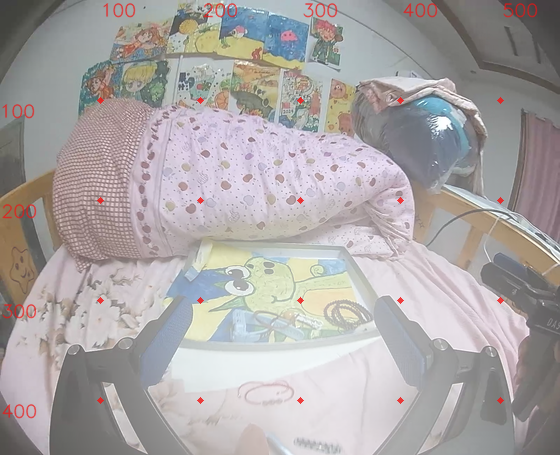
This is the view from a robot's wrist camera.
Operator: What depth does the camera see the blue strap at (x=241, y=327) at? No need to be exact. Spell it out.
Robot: Twenty-seven centimetres.
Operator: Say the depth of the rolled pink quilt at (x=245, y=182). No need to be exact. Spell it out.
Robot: Thirty-nine centimetres.
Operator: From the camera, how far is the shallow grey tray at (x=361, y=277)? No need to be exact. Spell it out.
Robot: Forty-two centimetres.
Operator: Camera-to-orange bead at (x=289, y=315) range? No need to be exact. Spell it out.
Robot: Thirty-two centimetres.
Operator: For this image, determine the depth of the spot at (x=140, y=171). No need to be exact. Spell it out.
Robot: Thirty-three centimetres.
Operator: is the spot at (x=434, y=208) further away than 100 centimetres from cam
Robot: No.
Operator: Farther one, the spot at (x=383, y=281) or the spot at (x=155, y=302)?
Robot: The spot at (x=383, y=281).
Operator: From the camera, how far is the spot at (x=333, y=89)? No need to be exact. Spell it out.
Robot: One hundred six centimetres.
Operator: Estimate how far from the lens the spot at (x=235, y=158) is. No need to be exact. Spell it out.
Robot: Forty centimetres.
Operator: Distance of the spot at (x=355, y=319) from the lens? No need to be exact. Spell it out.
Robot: Thirty-five centimetres.
